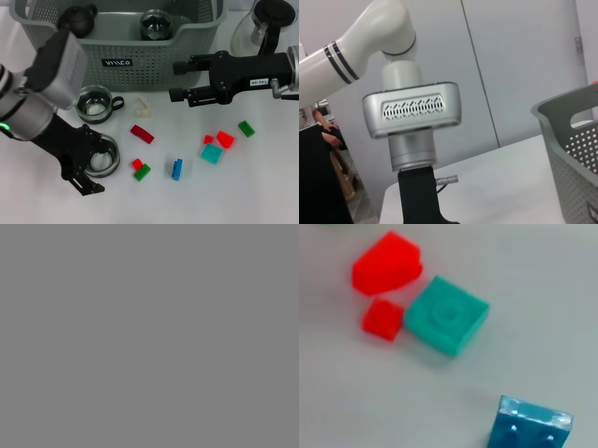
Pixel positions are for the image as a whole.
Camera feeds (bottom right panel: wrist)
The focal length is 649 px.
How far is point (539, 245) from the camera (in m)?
0.368
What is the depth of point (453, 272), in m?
0.346
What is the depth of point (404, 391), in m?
0.301
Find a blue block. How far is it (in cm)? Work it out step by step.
Pixel: (530, 433)
Endpoints: (493, 424), (563, 443)
Size in the image = sqrt((563 - 493)^2 + (443 - 424)^2) = 73 px
Real size ≈ 3.1 cm
Depth = focal length * real size / size in the image = 649 * 3.1 / 73 = 27.6 cm
